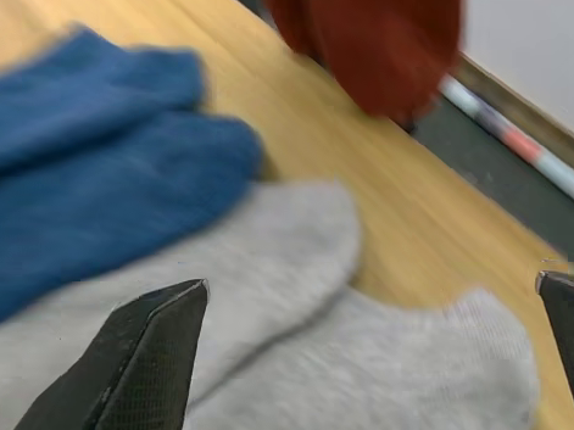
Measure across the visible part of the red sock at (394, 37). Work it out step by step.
Physical size: about 10.0 cm
Edges: (283, 37), (460, 37)
Size in pixels = 460 - 283 = 177 px
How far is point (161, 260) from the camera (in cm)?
19.1
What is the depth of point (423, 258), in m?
0.21
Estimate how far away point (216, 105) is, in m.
0.26
